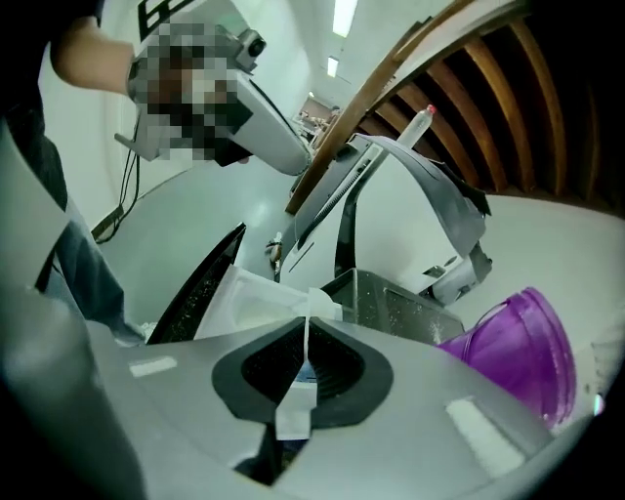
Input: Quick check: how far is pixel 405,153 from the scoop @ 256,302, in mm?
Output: 516 mm.
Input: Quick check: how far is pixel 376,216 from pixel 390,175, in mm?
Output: 125 mm.
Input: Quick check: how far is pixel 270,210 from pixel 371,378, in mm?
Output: 1744 mm.
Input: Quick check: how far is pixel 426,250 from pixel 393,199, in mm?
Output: 161 mm.
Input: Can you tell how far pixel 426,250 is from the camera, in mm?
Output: 329 mm.
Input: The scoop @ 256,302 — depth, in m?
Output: 0.15 m.
